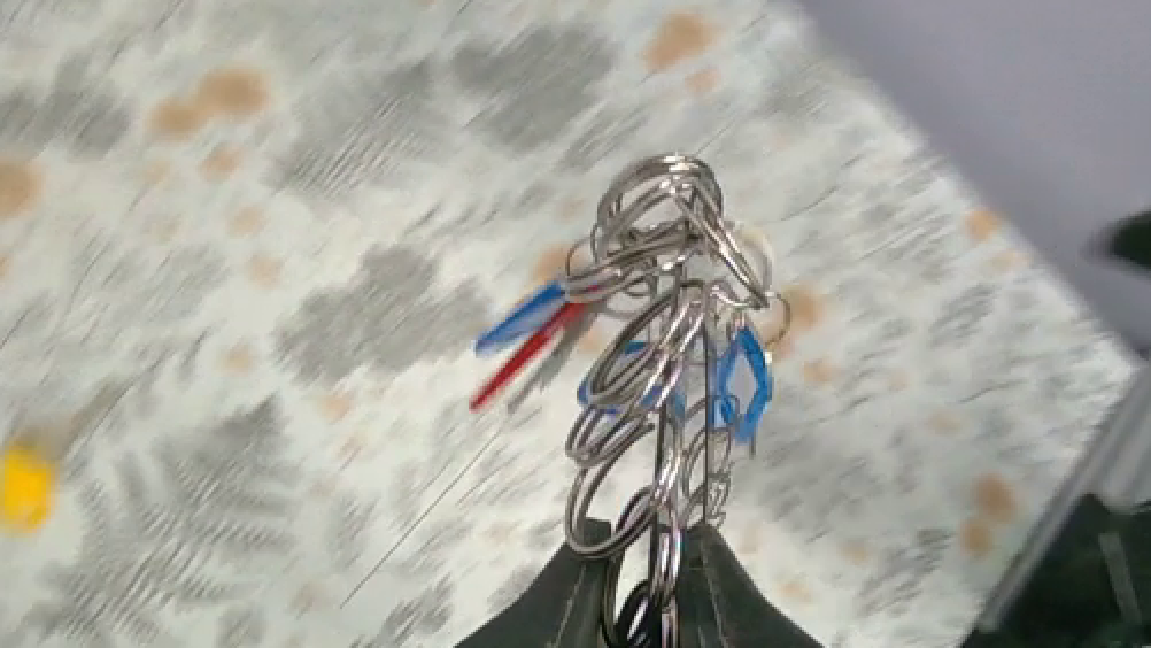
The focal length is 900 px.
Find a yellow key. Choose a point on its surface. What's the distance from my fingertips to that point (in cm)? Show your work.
Where the fingertips would meet: pixel (635, 537), depth ≈ 14.9 cm
Yellow key: pixel (26, 476), depth ≈ 44.0 cm
Ahead = object depth − fingertip depth = 44.0 − 14.9 = 29.1 cm
Right of the fingertips ≈ -31.1 cm
Down from the fingertips ≈ 0.7 cm
Total distance = √(ahead² + right² + down²) = √(29.1² + (-31.1)² + 0.7²) = 42.6 cm
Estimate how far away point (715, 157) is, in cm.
70.5
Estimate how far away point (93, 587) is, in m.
0.43
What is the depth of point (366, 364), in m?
0.53
